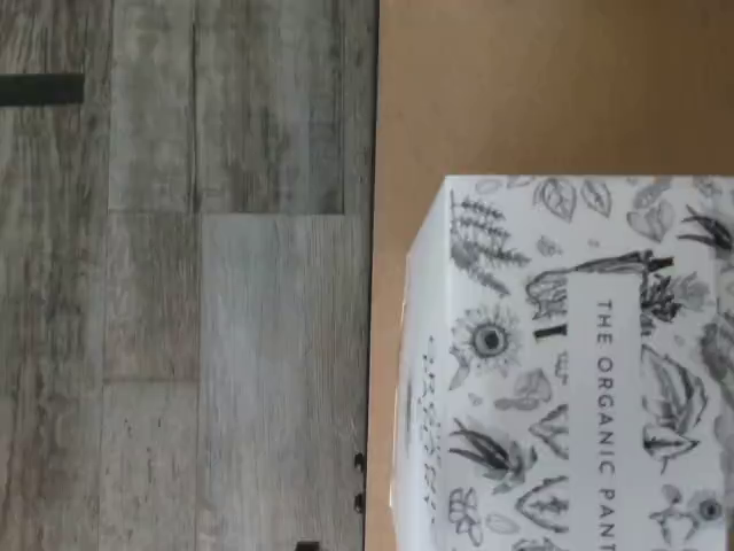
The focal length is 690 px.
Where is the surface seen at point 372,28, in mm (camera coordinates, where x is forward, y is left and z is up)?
(408, 3, 152)

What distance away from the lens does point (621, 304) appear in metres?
0.141

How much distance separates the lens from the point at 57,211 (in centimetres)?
39.7

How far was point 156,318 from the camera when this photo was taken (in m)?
0.395

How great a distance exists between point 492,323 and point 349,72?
11.74 inches

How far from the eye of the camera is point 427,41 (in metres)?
0.333

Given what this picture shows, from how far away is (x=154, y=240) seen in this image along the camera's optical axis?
1.304ft

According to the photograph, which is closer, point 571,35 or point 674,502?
point 674,502

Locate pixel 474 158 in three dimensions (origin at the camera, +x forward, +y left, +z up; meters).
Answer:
(0.329, -0.046, 0.061)

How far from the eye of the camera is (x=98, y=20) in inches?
15.91

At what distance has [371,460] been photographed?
32.6 cm

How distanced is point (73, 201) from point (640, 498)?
0.357 metres

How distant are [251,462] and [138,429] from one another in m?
0.066

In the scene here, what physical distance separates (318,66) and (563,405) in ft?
1.037

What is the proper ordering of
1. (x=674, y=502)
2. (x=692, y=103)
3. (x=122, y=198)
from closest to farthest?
(x=674, y=502), (x=692, y=103), (x=122, y=198)

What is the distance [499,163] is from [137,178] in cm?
20.8

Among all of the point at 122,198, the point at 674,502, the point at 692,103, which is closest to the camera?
the point at 674,502

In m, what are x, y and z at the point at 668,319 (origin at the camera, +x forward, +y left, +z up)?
(0.140, -0.059, -0.006)

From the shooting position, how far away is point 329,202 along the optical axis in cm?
40.2

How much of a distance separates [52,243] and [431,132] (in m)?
0.227

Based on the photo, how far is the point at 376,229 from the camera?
33.0 cm

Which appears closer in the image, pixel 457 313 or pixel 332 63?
pixel 457 313

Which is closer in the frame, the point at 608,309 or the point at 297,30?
the point at 608,309
